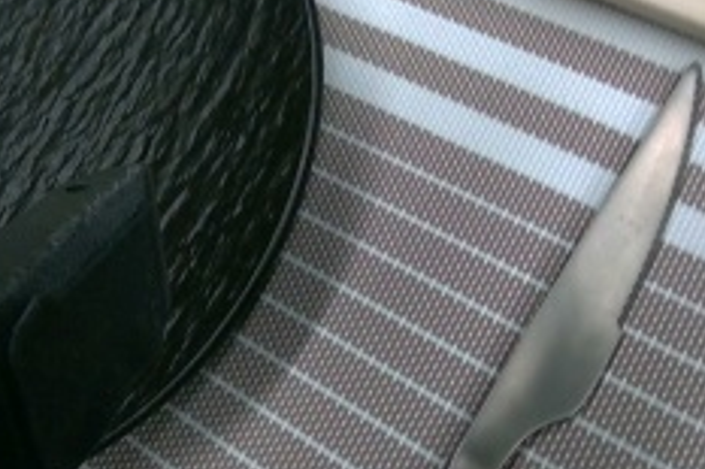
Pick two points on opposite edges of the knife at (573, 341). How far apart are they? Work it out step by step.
Physical span: about 2.1 cm
Edge pixels: (530, 316), (606, 360)
Span in the image = sqrt((606 - 530)^2 + (360 - 316)^2) = 88 px
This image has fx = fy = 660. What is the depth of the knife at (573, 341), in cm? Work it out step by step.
Distance = focal length * physical span / span in the image = 660 * 2.1 / 88 = 15.8 cm
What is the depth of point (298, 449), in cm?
16.9
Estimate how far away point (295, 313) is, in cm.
17.9
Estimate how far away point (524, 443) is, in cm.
16.0
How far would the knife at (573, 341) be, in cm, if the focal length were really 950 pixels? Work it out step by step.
Distance = focal length * physical span / span in the image = 950 * 2.1 / 88 = 22.7 cm
